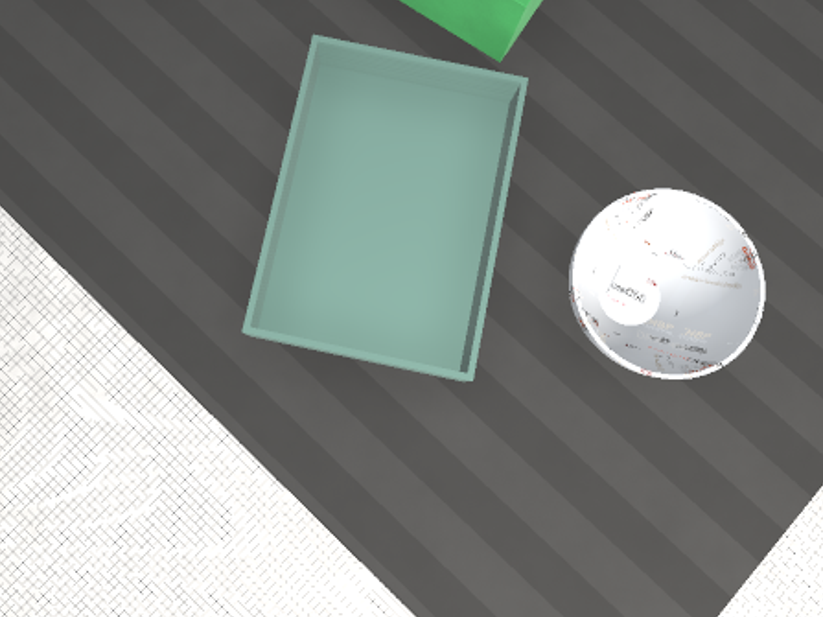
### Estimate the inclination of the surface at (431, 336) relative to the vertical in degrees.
Roughly 90°.

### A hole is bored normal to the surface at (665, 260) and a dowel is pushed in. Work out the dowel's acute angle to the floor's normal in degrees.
Roughly 44°.

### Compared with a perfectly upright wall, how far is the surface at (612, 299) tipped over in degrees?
Roughly 89°.

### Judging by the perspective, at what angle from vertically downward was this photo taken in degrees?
Roughly 9°.

